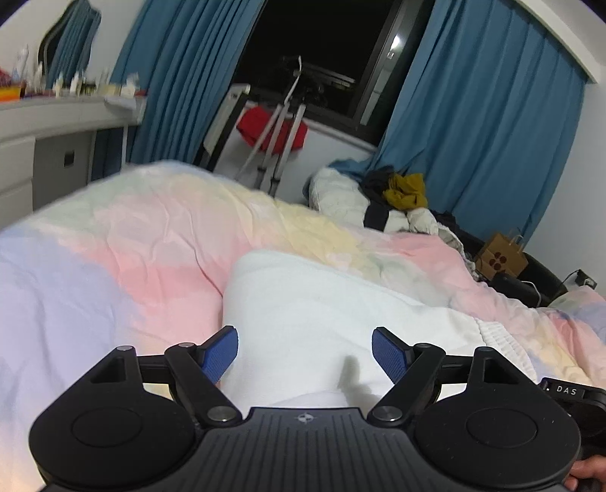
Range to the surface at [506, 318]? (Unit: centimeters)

60.6

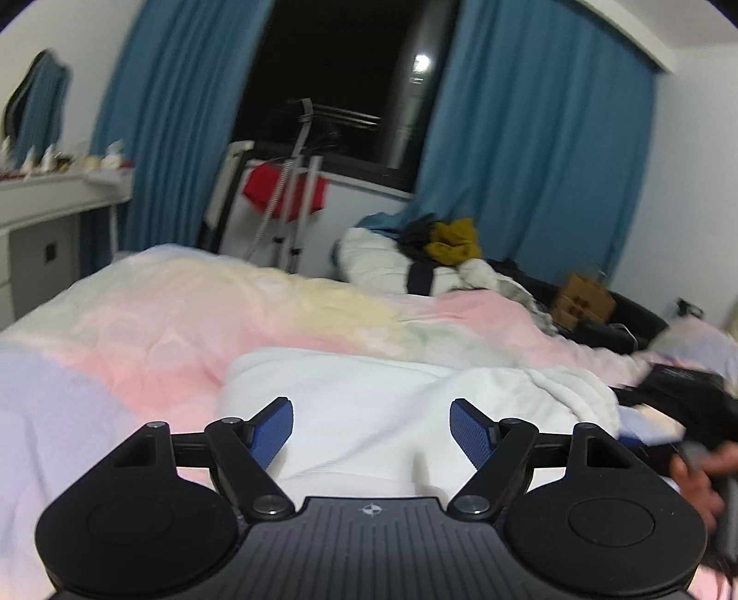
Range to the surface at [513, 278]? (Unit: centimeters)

144.9

